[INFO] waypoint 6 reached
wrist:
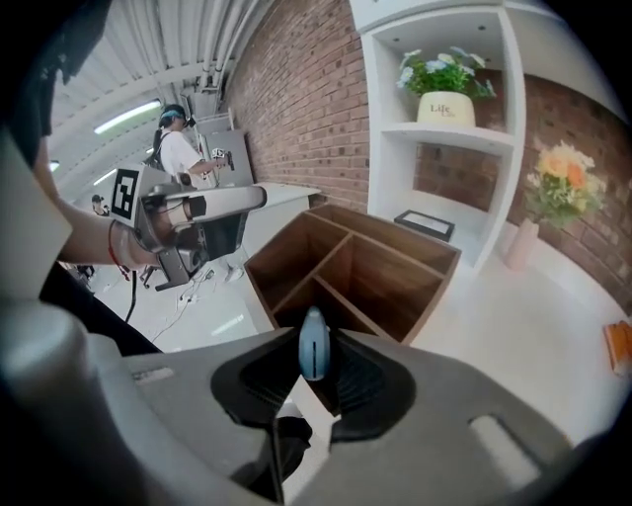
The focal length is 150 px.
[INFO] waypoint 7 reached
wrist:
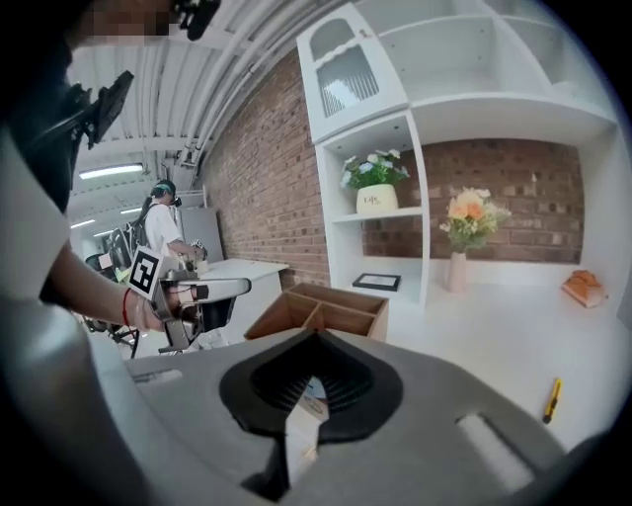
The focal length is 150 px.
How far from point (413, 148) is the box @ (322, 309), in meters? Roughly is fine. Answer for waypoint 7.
Approx. 0.60 metres.

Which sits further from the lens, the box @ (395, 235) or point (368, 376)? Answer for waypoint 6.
The box @ (395, 235).

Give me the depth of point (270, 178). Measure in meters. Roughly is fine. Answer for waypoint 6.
Approx. 1.56 metres.

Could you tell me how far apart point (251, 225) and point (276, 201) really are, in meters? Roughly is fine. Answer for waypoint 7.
Approx. 0.48 metres.

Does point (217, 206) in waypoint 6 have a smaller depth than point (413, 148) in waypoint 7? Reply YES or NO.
YES.

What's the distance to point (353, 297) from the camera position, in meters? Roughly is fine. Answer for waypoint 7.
Approx. 0.26 metres.

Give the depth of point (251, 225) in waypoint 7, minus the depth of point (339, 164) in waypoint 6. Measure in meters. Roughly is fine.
0.63 metres.

